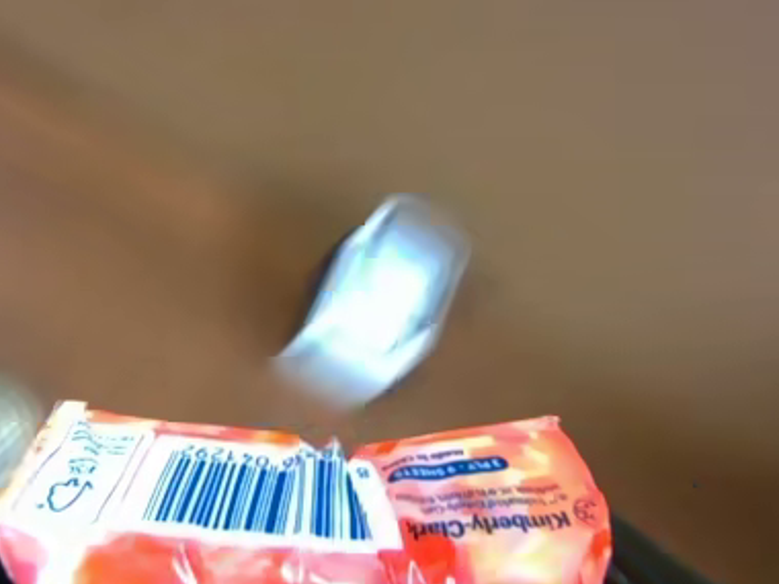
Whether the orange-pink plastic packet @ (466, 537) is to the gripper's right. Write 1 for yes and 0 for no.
1
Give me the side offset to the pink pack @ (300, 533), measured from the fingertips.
right 0.1 cm
